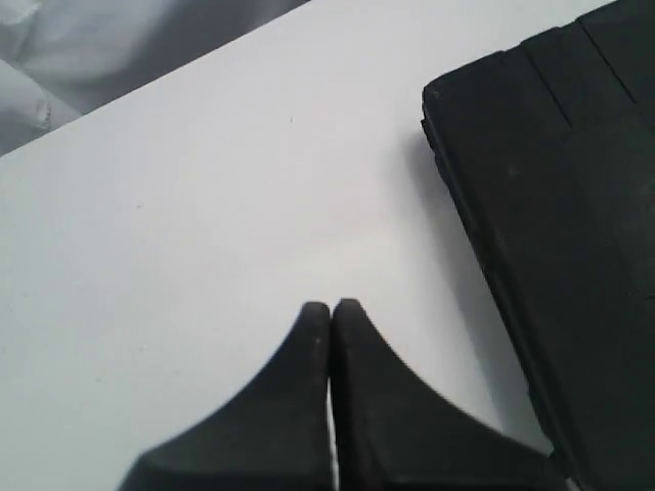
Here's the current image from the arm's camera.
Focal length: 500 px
Estimate the distance from the camera to the spot at <140, 147>. (in centimeters) About 51.1 centimeters
Estimate the distance from the camera to the case at <557, 234>. (in centimeters) About 27.7 centimeters
Estimate the distance from the camera to the spot at <554, 48>. (in centimeters) About 32.5 centimeters
Estimate the distance from the camera to the spot at <359, 178>. (in centimeters) About 40.5 centimeters
Estimate the distance from the camera to the spot at <603, 305>. (in centimeters) About 25.4 centimeters
Estimate the distance from the camera to the spot at <542, 449>. (in centimeters) About 29.2 centimeters
Report the point-to-point distance between the case at <557, 234> and the spot at <140, 147>. (in centimeters) About 39.9 centimeters
